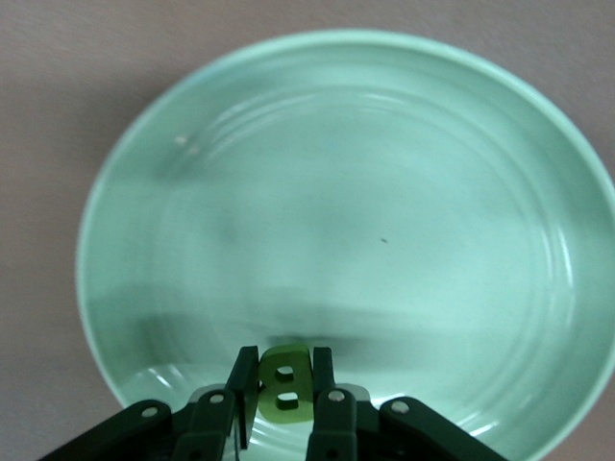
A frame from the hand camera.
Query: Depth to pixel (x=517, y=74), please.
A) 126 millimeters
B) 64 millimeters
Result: A) 126 millimeters
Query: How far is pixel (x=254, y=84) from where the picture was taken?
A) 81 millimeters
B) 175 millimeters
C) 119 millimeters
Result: C) 119 millimeters
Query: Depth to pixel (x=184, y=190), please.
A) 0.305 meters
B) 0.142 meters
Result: B) 0.142 meters
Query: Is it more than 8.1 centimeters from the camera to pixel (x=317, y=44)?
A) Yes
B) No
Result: A) Yes
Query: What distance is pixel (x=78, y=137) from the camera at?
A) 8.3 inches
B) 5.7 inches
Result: B) 5.7 inches
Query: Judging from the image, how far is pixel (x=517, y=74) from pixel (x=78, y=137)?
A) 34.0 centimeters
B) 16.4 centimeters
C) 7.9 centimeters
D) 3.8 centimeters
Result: B) 16.4 centimeters
